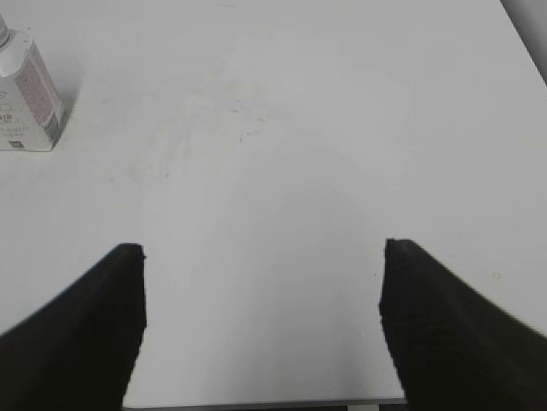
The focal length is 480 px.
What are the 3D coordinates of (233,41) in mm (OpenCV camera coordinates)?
(-44, -182, 529)

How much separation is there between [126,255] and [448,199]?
35.7 centimetres

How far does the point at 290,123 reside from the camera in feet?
1.518

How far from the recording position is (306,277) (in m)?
0.375

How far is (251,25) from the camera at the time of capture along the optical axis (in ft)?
1.790

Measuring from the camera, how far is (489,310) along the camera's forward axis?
3.45 inches

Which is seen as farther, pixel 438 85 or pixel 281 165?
pixel 438 85

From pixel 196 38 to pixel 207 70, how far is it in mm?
56

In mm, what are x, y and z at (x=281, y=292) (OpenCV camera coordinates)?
(6, 65, 368)

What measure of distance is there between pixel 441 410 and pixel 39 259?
1.185ft

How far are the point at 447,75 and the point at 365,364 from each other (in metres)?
0.312

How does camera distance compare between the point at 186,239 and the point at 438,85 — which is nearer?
the point at 186,239

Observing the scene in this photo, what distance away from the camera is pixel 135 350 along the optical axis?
115mm

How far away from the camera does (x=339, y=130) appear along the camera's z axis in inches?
17.99

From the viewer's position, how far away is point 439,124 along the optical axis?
46.1cm

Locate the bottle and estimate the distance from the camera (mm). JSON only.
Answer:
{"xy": [12, 91], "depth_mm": 382}

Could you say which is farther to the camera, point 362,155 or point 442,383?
point 362,155

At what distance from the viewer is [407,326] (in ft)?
0.349
